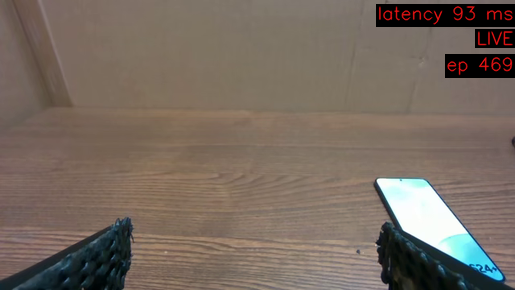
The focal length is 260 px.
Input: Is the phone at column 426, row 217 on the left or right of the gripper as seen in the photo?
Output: right
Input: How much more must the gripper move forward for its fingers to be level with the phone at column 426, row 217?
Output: 6.7 inches
